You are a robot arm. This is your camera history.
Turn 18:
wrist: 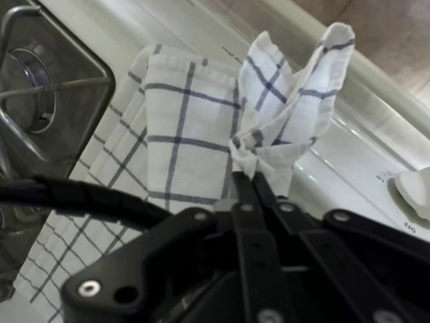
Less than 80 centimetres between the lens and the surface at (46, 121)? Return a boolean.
true
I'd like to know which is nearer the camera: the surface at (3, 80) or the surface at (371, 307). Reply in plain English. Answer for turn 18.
Of the surface at (371, 307) and the surface at (3, 80), the one nearer the lens is the surface at (371, 307).
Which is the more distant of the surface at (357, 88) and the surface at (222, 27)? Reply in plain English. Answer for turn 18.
Of the surface at (357, 88) and the surface at (222, 27), the camera is farther from the surface at (357, 88).
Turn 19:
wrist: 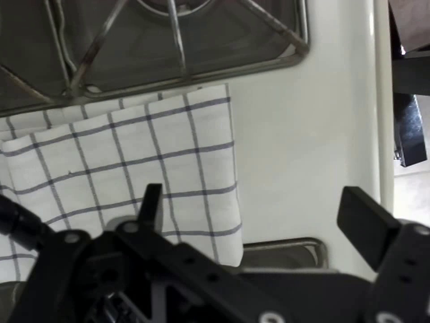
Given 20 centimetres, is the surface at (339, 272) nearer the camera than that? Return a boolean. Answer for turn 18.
true
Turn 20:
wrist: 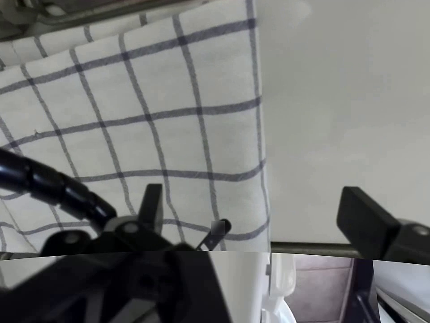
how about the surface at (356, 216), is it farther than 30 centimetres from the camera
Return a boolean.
false
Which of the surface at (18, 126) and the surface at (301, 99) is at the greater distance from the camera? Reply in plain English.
Between the surface at (18, 126) and the surface at (301, 99), the more distant from the lens is the surface at (18, 126).
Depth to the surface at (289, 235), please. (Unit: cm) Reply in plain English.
In this image, the depth of the surface at (289, 235) is roughly 23.3 centimetres.
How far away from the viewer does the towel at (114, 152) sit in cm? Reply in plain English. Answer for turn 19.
Along the camera's viewing axis, the towel at (114, 152) is 31.4 centimetres out.
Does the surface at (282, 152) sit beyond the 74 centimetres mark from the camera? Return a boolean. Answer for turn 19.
false
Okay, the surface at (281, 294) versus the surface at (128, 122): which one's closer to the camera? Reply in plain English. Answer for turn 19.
Between the surface at (281, 294) and the surface at (128, 122), the one closer to the camera is the surface at (281, 294).
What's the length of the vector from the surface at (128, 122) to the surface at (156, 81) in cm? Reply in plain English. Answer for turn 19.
The distance from the surface at (128, 122) to the surface at (156, 81) is 4.7 centimetres.
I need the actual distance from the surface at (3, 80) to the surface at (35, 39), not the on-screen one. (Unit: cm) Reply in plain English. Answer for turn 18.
The distance of the surface at (3, 80) from the surface at (35, 39) is about 7.2 centimetres.
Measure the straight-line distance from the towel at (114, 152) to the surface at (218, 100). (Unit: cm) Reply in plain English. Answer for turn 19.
Measured point to point, the towel at (114, 152) and the surface at (218, 100) are 11.2 centimetres apart.
